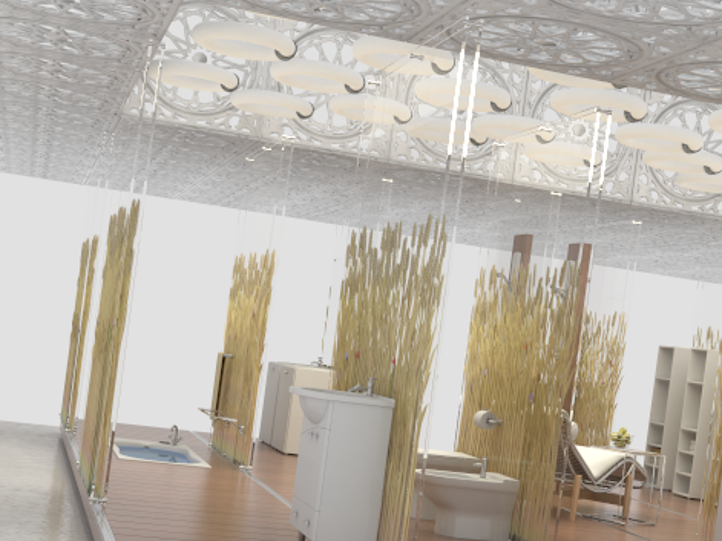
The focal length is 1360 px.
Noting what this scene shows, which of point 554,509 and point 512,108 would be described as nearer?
point 554,509

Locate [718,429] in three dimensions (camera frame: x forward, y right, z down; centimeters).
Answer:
(838, 224, 100)

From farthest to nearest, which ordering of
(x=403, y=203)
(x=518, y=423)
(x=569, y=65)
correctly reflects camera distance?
(x=518, y=423) > (x=569, y=65) > (x=403, y=203)

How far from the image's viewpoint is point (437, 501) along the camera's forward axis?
319 inches

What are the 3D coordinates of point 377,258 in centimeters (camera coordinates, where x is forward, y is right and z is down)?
(715, 9, -6)

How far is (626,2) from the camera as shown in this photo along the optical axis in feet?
20.8

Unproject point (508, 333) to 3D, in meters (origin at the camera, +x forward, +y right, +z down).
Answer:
(8.70, 0.95, 0.40)

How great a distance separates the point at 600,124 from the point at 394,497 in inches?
111

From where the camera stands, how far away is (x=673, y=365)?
13.7 meters

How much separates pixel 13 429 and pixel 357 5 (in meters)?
7.59

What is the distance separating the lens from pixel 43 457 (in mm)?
11158

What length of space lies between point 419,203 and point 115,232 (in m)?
2.61

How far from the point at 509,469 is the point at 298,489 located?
6.41 feet

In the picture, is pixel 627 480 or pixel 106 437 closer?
pixel 106 437

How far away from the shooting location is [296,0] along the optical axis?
7152 millimetres

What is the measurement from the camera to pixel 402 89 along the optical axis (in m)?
7.15

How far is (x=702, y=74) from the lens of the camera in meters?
7.48

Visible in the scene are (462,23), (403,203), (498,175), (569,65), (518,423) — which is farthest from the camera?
(498,175)

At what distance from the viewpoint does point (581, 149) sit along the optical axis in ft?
26.1

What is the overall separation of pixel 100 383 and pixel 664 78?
3.69 metres

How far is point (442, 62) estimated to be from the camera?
6.48 meters

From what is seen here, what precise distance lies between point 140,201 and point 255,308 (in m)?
3.03

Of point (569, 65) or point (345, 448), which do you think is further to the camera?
point (569, 65)
